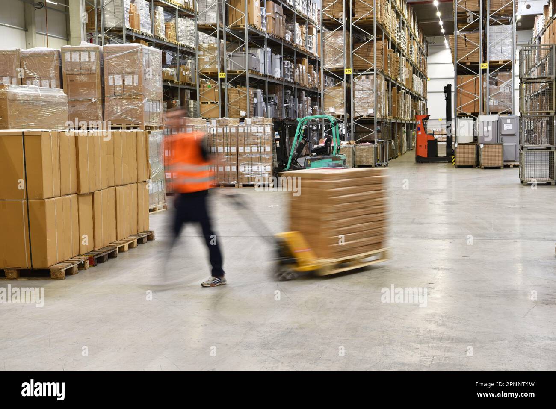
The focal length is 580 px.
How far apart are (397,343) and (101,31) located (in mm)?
13685

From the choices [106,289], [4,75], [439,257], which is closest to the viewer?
[106,289]

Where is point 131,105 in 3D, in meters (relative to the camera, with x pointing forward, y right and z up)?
(9.59, -2.42, 1.65)

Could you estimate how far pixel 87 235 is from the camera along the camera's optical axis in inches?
247

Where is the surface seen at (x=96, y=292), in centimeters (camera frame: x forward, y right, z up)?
(515, -162, -79)

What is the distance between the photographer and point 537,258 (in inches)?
241

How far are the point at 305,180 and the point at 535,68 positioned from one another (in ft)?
32.1

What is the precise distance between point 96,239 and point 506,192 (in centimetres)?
856

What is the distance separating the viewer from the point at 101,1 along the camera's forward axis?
14.2 metres

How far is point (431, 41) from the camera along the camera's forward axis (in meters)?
44.4

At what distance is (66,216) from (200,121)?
8.11m

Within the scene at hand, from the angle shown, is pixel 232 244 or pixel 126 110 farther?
pixel 126 110

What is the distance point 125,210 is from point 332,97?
1202cm

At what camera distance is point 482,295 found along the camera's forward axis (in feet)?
15.9

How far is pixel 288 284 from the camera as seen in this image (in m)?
5.35

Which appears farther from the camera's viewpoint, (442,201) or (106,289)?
(442,201)

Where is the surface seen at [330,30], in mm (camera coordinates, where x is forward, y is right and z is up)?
(20266, 1836, 6115)

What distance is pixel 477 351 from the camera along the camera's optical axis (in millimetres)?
3566

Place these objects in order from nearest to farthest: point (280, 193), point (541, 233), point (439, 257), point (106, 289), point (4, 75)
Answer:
point (106, 289) → point (439, 257) → point (541, 233) → point (4, 75) → point (280, 193)

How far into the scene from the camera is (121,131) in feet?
23.2

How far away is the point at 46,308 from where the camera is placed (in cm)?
469

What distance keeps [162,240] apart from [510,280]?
4.33 meters
